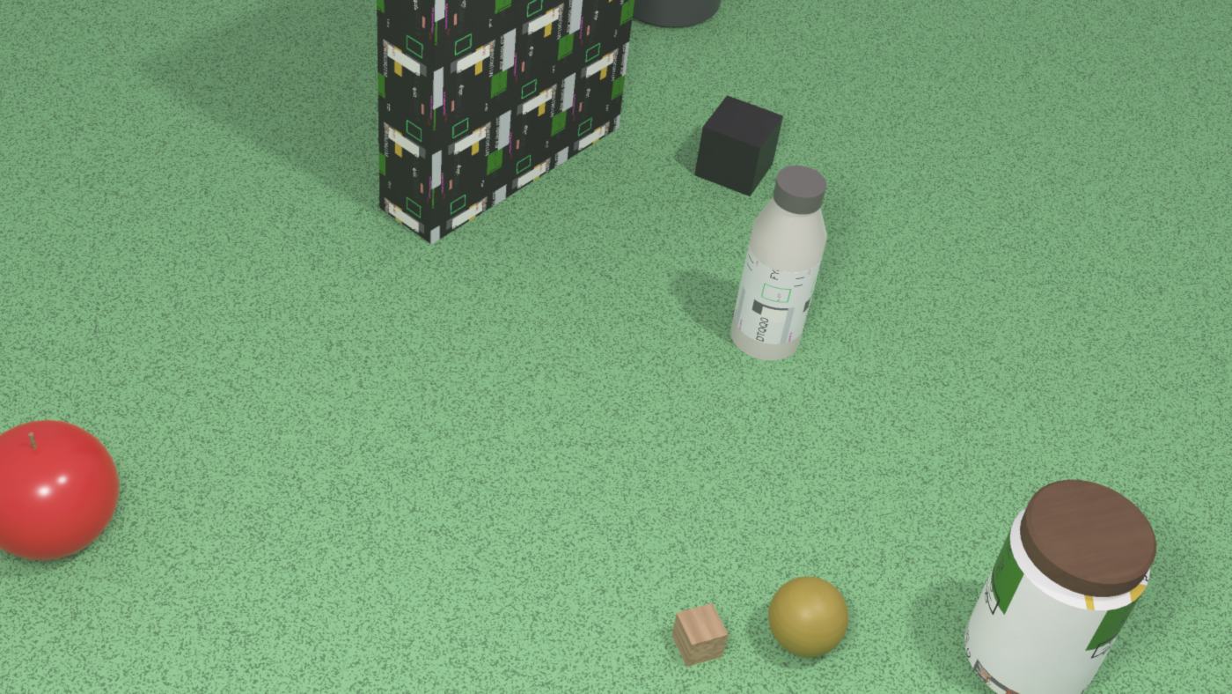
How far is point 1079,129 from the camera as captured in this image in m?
1.20

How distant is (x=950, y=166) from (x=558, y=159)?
29.6cm

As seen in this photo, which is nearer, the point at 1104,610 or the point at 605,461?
the point at 1104,610

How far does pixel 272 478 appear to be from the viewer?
0.88 metres

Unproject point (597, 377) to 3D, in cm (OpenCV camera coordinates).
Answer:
(-1.2, 1.9, 96.1)

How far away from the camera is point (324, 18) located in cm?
120.4

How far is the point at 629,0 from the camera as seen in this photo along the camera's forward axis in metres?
1.06

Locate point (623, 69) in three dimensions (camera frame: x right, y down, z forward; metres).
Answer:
(0.005, -0.199, 1.102)

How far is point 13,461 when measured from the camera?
786 millimetres

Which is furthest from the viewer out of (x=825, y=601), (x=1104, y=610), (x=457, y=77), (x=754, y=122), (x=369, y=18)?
(x=369, y=18)

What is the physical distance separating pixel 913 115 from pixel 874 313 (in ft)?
0.77

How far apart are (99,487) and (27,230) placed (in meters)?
0.28

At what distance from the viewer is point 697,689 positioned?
81.0 centimetres

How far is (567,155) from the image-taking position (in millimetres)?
1106

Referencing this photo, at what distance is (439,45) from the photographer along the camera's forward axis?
0.92 m

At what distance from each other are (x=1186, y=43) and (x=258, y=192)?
785 millimetres

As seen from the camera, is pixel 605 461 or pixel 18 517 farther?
pixel 605 461

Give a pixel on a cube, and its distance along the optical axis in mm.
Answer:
(737, 145), 1078 mm
